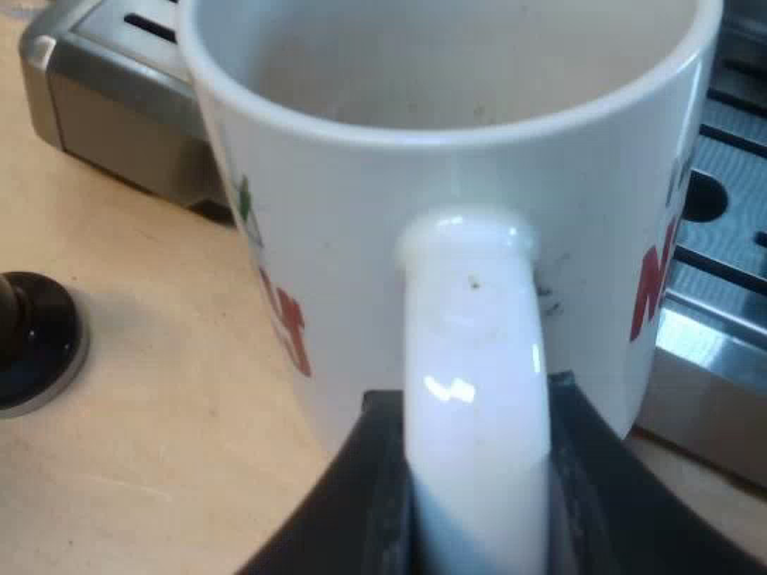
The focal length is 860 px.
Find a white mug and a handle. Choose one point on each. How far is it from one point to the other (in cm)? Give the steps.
White mug: at (449, 88), depth ≈ 18.5 cm
Handle: at (477, 444), depth ≈ 9.1 cm
Gap across the image ≈ 5.6 cm
Depth gap = 18.5 − 9.1 = 9.4 cm
Total distance = √(gap across the image² + depth gap²) = √(5.6² + 9.4²) = 10.9 cm
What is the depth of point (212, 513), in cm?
26.2
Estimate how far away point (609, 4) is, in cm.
16.4
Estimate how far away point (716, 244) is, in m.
0.249
